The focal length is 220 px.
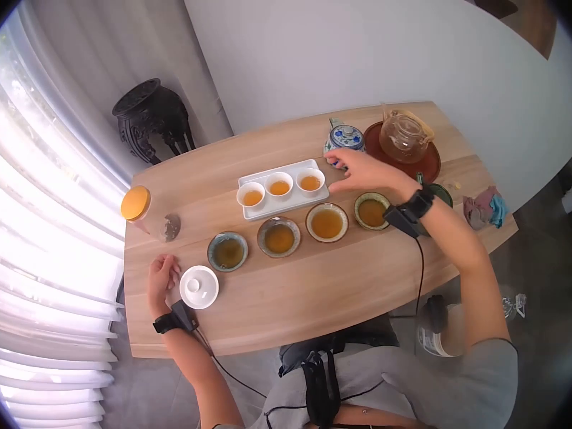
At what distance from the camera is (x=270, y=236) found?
0.467 m

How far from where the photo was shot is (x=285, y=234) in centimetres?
46.6

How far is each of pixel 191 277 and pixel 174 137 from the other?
0.805m

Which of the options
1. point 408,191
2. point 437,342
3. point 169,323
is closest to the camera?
point 408,191

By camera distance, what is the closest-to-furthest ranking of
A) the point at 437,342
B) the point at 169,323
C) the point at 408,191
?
1. the point at 408,191
2. the point at 169,323
3. the point at 437,342

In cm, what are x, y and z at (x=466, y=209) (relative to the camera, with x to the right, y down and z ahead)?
(48.4, -1.2, 44.4)

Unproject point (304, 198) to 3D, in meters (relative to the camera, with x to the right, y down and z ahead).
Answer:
(0.043, -0.036, 0.511)

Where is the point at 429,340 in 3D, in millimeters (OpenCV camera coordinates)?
(705, 617, 775)

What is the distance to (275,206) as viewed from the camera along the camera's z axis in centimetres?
51.1

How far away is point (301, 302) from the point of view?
0.416 metres

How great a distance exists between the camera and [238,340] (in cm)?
39.6

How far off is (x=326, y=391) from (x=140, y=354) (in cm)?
48.7

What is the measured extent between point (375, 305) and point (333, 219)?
201 millimetres

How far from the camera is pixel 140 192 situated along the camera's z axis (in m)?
0.393

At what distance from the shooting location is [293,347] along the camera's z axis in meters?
0.509

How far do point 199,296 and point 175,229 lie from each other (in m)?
0.199

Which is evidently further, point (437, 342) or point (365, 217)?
point (437, 342)

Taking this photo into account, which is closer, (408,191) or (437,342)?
(408,191)

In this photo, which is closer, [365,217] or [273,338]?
[273,338]

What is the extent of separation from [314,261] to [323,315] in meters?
0.114

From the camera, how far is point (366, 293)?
0.408m

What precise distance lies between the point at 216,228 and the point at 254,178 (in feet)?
0.511

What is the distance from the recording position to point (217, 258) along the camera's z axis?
0.460m
